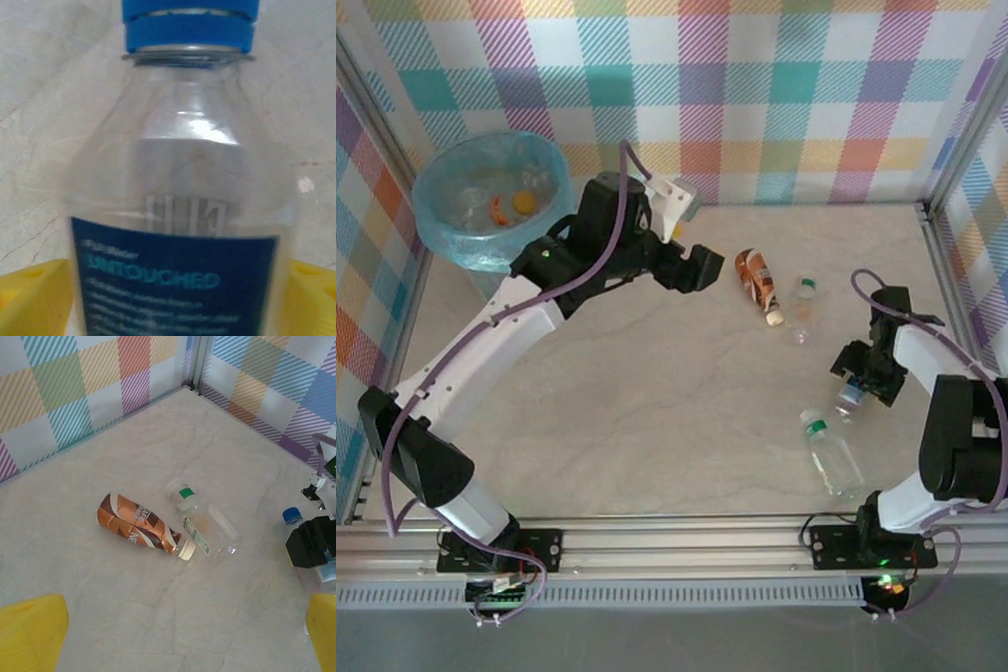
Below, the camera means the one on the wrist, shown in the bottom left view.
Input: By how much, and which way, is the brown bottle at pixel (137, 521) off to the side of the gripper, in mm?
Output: 75 millimeters to the left
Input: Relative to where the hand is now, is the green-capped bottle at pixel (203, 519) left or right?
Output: right
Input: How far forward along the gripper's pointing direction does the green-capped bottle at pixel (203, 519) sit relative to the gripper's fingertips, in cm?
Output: 34.7 centimeters
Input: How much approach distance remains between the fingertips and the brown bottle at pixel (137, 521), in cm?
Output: 30.3 centimeters
